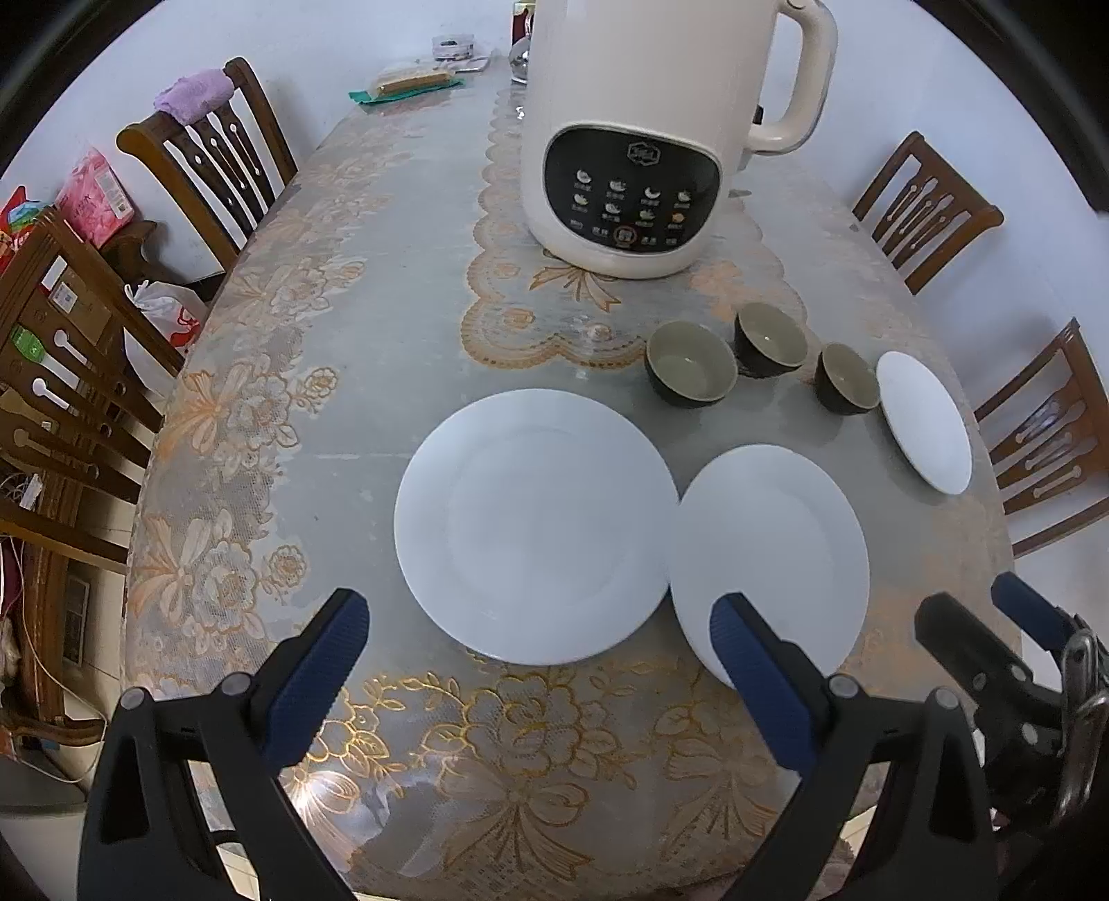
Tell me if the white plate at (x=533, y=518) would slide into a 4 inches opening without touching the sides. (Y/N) N
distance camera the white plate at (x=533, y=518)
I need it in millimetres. 228
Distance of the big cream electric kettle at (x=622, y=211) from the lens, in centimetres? 23.1
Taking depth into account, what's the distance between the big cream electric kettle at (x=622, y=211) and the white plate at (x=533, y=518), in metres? 0.200
